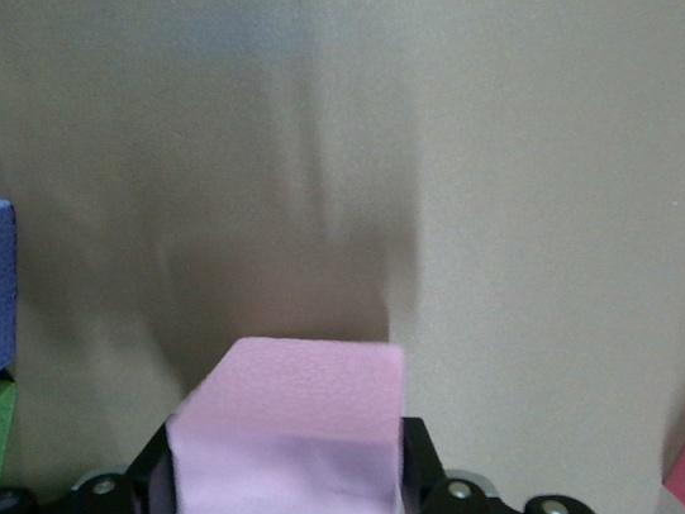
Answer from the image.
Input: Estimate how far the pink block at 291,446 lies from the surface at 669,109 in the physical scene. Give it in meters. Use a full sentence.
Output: The 3D distance between the surface at 669,109 and the pink block at 291,446 comes to 0.17 m.
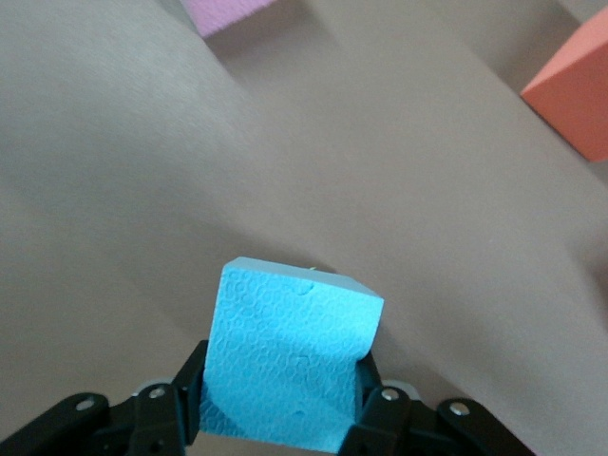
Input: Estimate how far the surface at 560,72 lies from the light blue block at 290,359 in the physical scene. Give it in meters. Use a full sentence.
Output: The 3D distance between the light blue block at 290,359 and the surface at 560,72 comes to 0.19 m.
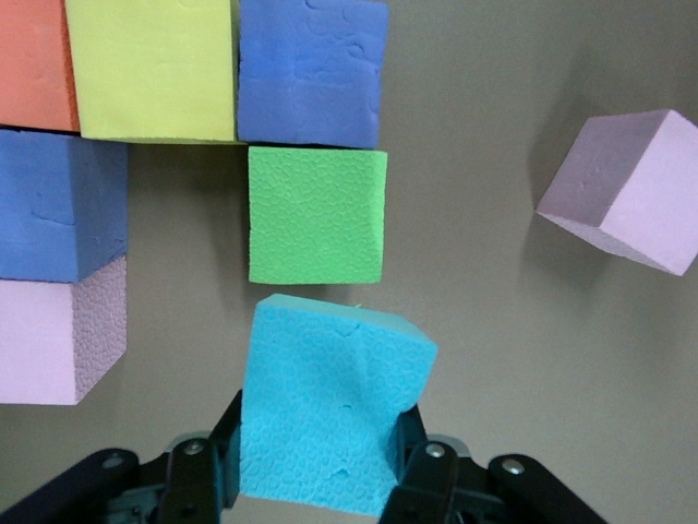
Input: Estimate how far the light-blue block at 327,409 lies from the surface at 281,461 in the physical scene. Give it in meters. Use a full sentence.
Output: The 3D distance between the surface at 281,461 and the light-blue block at 327,409 comes to 0.02 m.
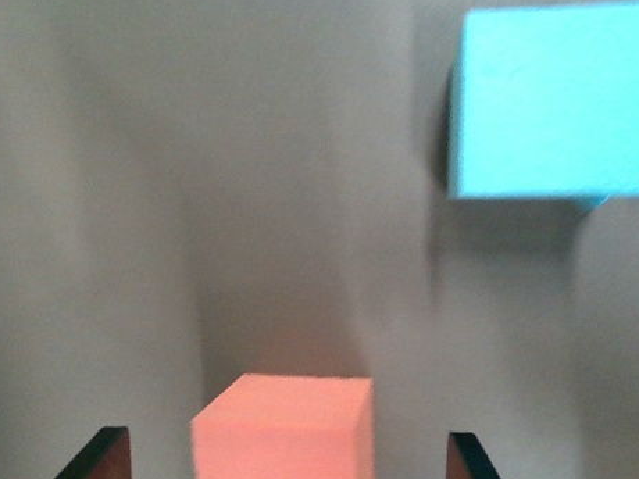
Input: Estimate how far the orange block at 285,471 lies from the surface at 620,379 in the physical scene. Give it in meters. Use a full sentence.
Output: The 3D distance between the surface at 620,379 and the orange block at 285,471 comes to 0.15 m.
